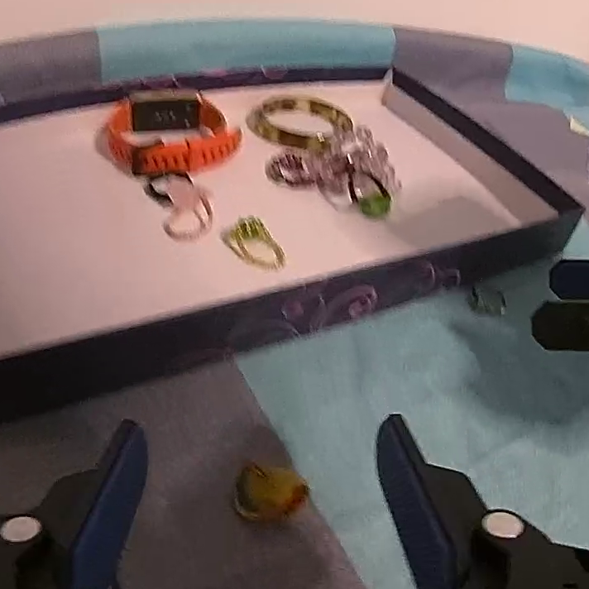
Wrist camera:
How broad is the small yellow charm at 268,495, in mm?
21 mm
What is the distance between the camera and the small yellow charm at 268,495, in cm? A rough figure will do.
14 cm
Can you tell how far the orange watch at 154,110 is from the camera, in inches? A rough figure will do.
11 in
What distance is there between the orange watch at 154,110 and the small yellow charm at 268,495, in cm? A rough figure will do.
22 cm
